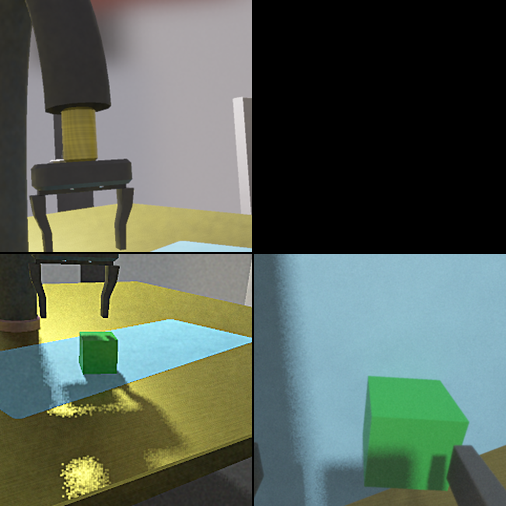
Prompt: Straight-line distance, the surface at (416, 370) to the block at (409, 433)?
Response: 5.2 centimetres

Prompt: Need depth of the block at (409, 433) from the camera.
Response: 12.6 centimetres

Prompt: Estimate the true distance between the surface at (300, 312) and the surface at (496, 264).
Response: 11.2 centimetres

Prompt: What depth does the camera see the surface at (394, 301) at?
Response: 14.5 centimetres

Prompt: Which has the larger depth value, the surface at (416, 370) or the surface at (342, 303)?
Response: the surface at (416, 370)

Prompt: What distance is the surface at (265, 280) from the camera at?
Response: 13.3 centimetres

